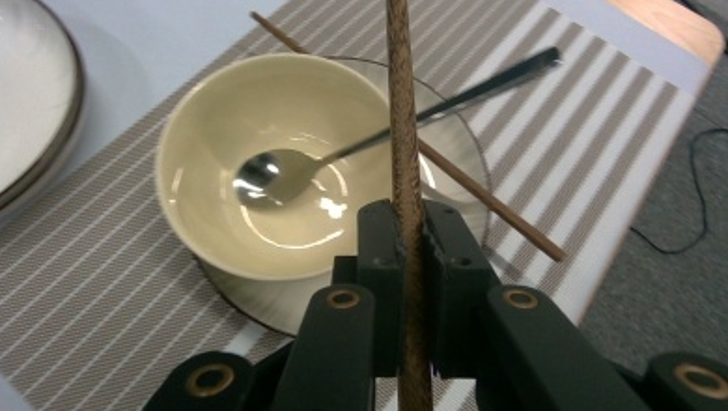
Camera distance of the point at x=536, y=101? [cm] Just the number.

31.1

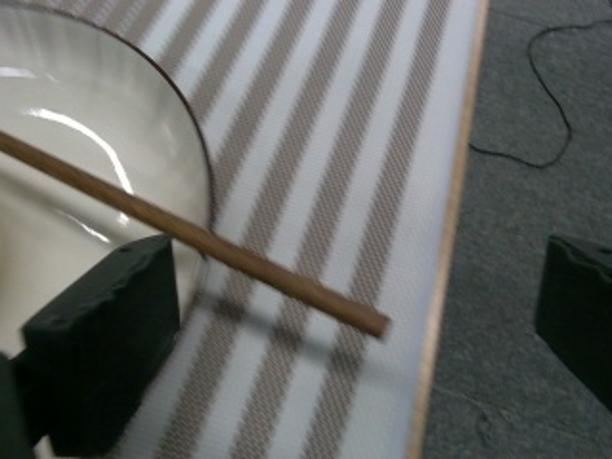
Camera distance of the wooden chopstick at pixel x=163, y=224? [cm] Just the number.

13.5

